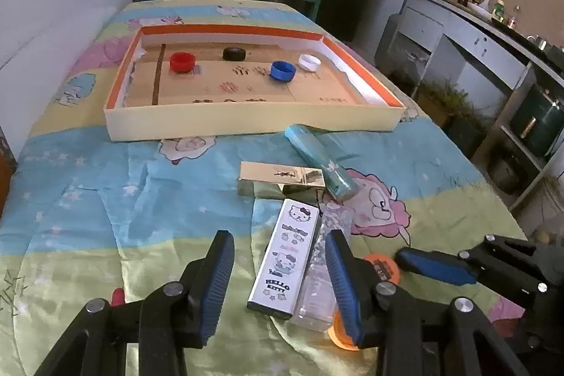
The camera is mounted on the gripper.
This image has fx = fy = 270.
The breadth of the white Hello Kitty box is about 26 mm.
The white Hello Kitty box sits 148 mm from the camera.
The segment joining the white Hello Kitty box at column 286, row 258 and the tray at column 250, row 124 has a length of 121 mm.
The distance from the camera to the tray is 226 mm.
